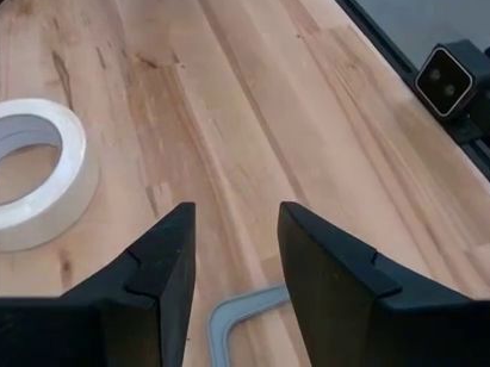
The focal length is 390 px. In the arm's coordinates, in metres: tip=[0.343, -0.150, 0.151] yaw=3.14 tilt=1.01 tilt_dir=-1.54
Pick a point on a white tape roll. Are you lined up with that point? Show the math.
White tape roll: at (20, 123)
Spot straight below the gripper: (235, 345)
Error right in the picture ~ -0.163 m
Error up in the picture ~ 0.156 m
Picture right, in the arm's axes = (cos(yaw), sin(yaw)) = (cos(3.14), sin(3.14)) = (-1.000, 0.002)
Picture up, in the arm's axes = (-sin(yaw), cos(yaw)) = (-0.002, -1.000)
Move = error right * picture right + error up * picture up = -0.163 * (-1.000, 0.002) + 0.156 * (-0.002, -1.000) = (0.163, -0.156) m
Goal = tip + move = (0.343, -0.150) + (0.163, -0.156) = (0.506, -0.306) m
Distance to move = sqrt(0.163**2 + (-0.156)**2) = 0.226 m
Lined up (within 0.02 m)? 0.226 >= 0.02, so no
